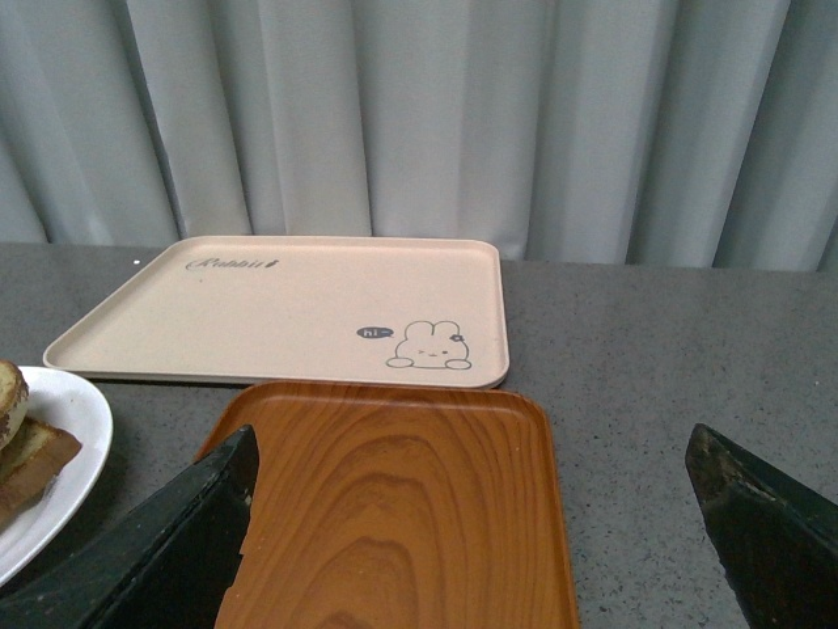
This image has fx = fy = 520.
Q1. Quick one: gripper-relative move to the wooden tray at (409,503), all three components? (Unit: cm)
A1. 1.5 cm to the left, then 18.1 cm down, then 13.9 cm forward.

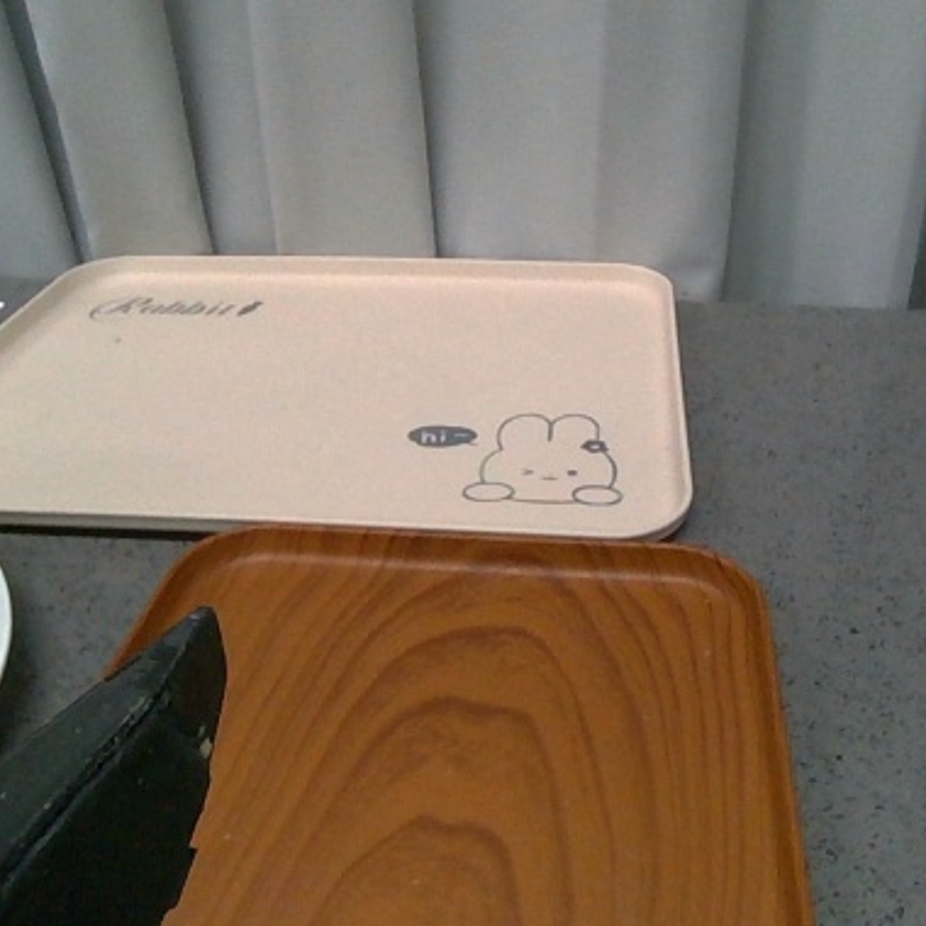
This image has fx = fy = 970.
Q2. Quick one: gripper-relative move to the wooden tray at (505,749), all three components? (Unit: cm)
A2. 1.5 cm to the left, then 18.1 cm down, then 14.0 cm forward.

